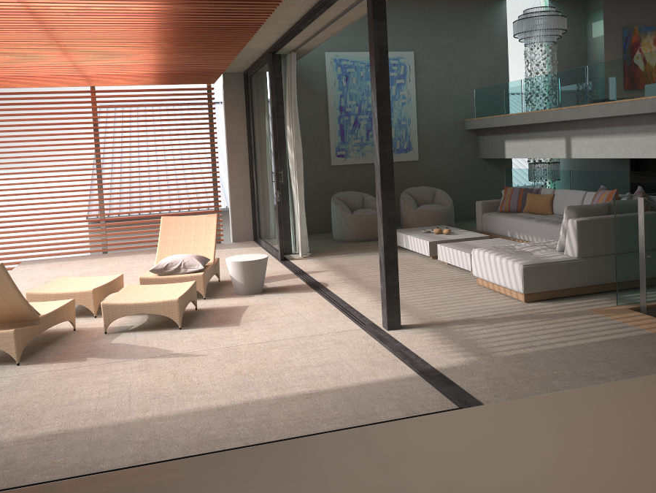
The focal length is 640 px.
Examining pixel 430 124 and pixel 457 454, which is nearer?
pixel 457 454

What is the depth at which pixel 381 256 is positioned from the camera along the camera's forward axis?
213 inches

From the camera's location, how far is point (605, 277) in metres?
6.20

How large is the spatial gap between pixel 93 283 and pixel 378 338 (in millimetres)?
3367

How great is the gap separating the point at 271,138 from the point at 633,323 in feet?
18.0

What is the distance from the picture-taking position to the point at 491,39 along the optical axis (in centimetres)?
1223

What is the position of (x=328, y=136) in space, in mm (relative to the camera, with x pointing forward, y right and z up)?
(11640, 12, 2009)

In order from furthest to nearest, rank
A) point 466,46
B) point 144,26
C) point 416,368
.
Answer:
point 466,46 > point 144,26 > point 416,368

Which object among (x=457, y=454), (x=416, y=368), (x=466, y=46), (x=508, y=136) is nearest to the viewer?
(x=457, y=454)

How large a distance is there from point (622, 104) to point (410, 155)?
4552 mm

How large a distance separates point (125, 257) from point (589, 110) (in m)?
7.36

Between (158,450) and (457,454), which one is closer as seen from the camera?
(457,454)

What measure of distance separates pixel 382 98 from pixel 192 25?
6.89 feet

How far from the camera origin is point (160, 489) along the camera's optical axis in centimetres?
128

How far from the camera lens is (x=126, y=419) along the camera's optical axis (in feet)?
13.1

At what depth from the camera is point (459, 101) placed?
12.2 meters

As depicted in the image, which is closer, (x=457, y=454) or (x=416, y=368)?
(x=457, y=454)

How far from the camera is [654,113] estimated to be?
314 inches

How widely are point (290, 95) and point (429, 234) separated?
281 cm

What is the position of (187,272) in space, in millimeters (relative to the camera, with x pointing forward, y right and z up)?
(7088, -1519, -279)

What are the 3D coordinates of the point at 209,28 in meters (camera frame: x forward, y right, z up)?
(6.13, -1.15, 2.11)

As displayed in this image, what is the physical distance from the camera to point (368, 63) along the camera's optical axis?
38.1 ft

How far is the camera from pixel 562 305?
5906 millimetres
